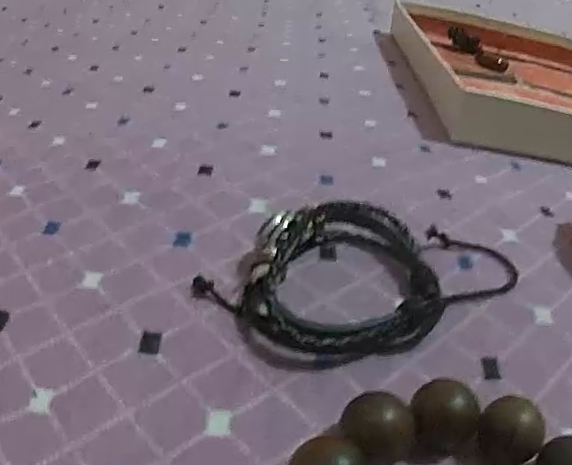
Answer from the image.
* **more distant of the surface at (26, 210) / the surface at (221, 13):** the surface at (221, 13)
* **the surface at (195, 316) depth value:** 0.172m
* **Euclidean the surface at (388, 34)–the surface at (221, 13):** 0.165m
